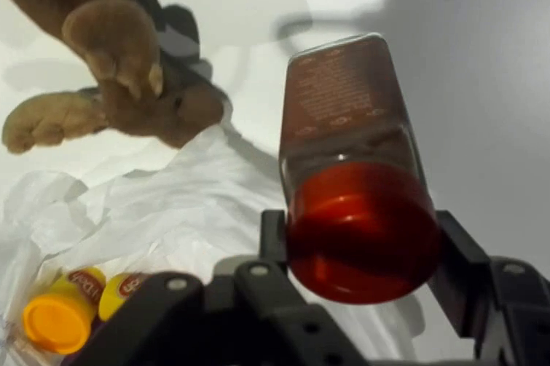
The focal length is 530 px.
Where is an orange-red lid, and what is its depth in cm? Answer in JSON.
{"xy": [362, 228], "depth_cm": 15.2}
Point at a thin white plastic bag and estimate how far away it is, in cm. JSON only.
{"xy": [167, 219], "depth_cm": 37.2}
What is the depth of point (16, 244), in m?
0.395
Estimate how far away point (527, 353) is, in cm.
9.0
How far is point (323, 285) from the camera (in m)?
0.162
